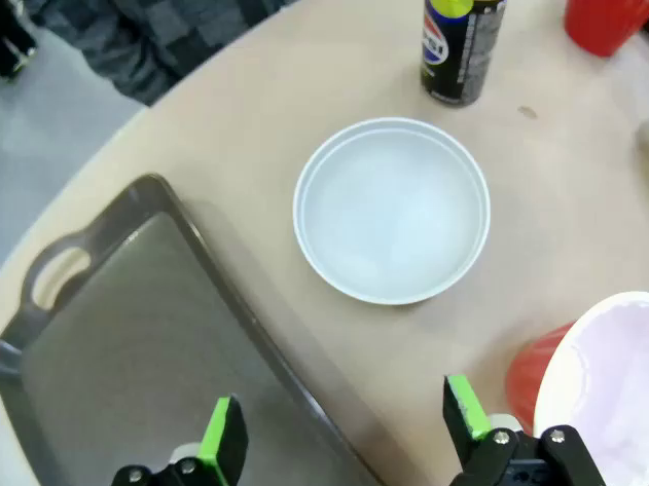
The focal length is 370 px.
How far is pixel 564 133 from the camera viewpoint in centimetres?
24.4

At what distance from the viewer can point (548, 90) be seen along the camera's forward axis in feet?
0.832

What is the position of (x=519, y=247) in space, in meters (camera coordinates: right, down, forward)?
(0.134, 0.002, 0.232)

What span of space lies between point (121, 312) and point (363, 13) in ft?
1.096

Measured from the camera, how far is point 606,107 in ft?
0.795

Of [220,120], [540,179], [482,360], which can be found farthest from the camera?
[220,120]

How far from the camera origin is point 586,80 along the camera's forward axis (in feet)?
0.821

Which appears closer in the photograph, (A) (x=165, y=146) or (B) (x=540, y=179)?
(B) (x=540, y=179)

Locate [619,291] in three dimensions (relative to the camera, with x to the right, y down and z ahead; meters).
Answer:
(0.216, 0.034, 0.210)

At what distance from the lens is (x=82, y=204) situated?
0.302 meters

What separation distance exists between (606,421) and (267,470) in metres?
0.208

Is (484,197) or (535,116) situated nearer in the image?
(484,197)

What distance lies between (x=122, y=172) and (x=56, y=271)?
111 mm

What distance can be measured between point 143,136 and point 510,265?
0.322 meters

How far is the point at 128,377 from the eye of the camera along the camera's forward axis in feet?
0.826

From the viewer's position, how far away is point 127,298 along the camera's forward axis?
26.7 cm

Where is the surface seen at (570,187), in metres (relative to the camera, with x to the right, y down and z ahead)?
(0.183, -0.042, 0.234)

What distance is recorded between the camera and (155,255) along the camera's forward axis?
27.2 centimetres

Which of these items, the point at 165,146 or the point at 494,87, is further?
the point at 165,146

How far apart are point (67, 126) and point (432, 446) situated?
1511 millimetres

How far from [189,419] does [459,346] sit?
0.640 feet

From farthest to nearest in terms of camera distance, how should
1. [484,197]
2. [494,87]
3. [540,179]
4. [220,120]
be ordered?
1. [220,120]
2. [494,87]
3. [540,179]
4. [484,197]

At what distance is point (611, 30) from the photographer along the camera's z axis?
0.214 metres
